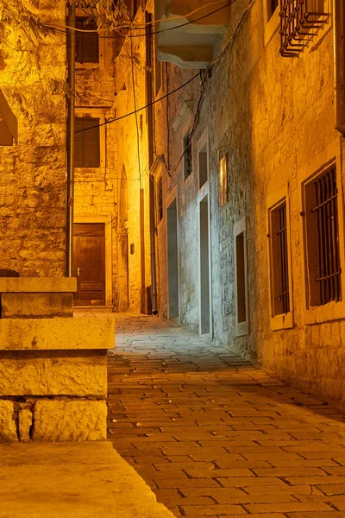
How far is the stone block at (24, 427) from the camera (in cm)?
462.5
